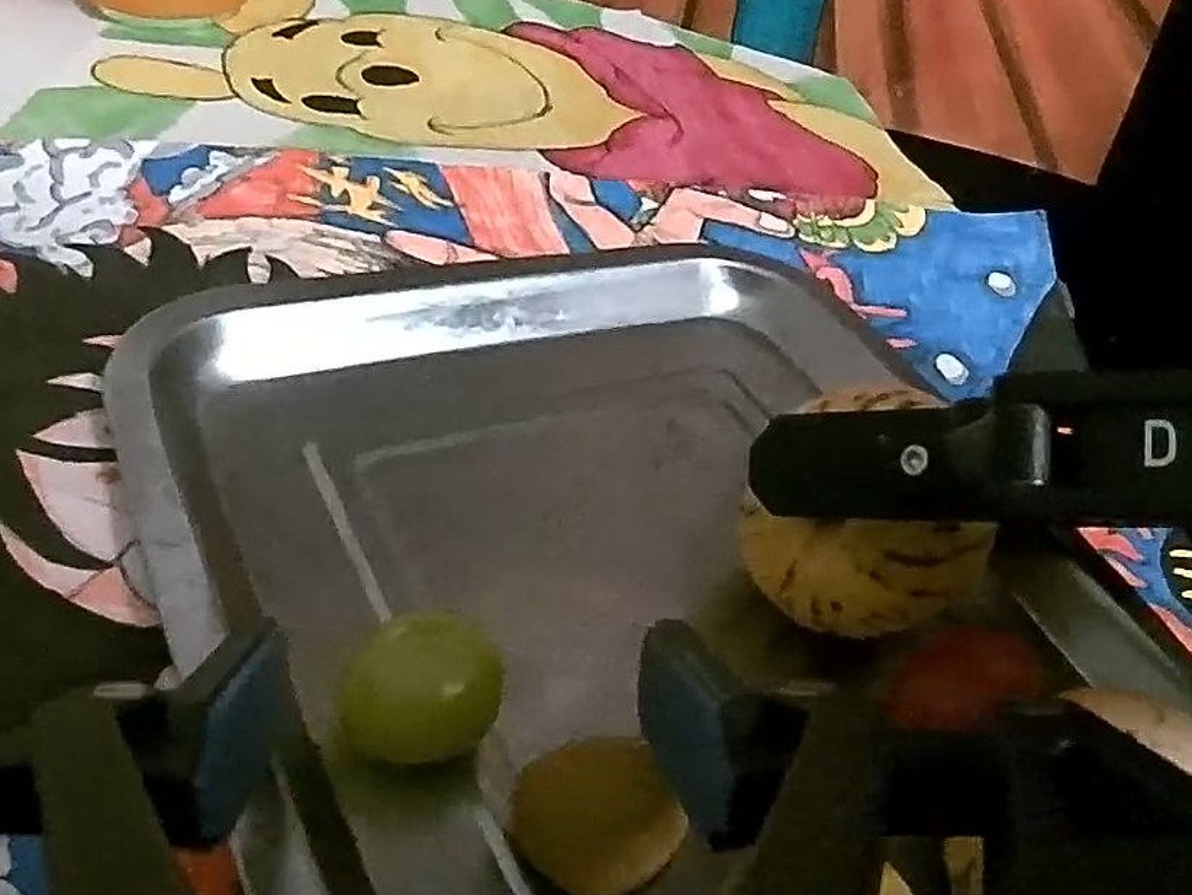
Q: How wide is the green grape, so I know how far to open the claw? (Unit: centimetres)
A: 2.6
Q: Give me the range from the camera to the green grape. (Unit: centimetres)
A: 17.0
